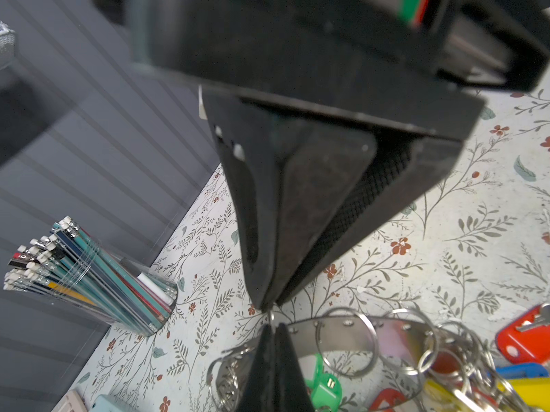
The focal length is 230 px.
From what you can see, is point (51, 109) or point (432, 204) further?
point (51, 109)

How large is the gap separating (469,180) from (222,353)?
32.2 centimetres

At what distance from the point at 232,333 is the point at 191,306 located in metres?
0.10

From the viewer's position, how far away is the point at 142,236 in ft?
1.65

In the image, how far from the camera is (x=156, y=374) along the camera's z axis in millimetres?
305

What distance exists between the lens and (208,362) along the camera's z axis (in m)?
0.27

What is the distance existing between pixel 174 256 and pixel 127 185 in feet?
0.57

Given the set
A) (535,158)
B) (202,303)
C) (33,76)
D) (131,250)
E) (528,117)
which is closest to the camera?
(535,158)

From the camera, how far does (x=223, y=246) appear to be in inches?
15.40

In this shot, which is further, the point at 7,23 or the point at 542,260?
the point at 7,23

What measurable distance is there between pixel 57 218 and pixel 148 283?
218 millimetres

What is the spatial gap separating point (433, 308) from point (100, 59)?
0.63m

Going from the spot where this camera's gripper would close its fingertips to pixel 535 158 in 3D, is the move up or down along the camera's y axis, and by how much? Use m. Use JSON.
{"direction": "up", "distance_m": 0.092}

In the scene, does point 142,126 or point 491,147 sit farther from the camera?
point 142,126

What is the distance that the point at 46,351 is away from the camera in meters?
0.39

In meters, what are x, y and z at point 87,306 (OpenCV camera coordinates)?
(-0.245, 0.123, 0.301)

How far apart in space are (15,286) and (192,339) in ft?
0.67

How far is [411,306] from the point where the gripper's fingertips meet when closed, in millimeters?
163

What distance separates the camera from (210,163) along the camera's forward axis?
2.062 feet

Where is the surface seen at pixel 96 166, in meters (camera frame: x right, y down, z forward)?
(-0.342, -0.070, 0.440)

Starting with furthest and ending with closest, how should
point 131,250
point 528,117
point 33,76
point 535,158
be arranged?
point 131,250
point 33,76
point 528,117
point 535,158

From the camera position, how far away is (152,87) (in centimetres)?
51.4

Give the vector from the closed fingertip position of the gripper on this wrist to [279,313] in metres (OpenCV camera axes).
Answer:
(0.006, 0.063, 0.169)

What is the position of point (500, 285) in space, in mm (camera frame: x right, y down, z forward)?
(172, 57, 178)

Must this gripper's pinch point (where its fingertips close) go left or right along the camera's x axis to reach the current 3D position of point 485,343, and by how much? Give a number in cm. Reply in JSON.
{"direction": "right", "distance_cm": 14.9}

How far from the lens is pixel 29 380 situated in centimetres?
37.9

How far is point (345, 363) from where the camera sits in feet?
0.66
